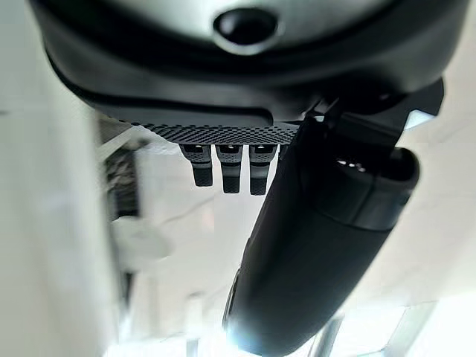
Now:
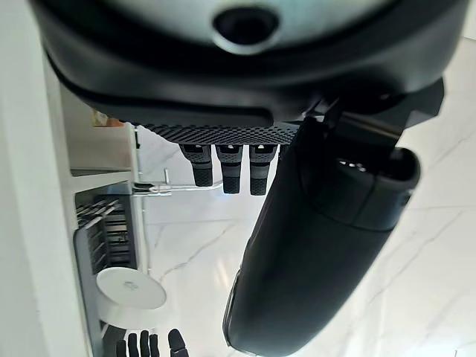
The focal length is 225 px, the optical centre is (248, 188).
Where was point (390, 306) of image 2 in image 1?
hidden
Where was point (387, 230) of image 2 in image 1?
on the gripper
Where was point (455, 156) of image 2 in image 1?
[461, 142]
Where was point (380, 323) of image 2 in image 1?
hidden
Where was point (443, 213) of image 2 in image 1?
[433, 195]
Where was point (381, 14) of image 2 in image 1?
on the gripper
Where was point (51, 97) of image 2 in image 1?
hidden
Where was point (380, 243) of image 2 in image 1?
on the gripper
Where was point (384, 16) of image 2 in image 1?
on the gripper
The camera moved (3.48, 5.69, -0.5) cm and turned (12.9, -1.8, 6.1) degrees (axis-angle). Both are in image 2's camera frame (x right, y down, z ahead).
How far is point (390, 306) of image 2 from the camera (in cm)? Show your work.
Match in image 1: hidden, so can't triangulate
Depth: about 100.3 cm
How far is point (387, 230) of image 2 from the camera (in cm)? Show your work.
Match in image 1: it moves with the camera, so can't triangulate
Depth: about 6.5 cm
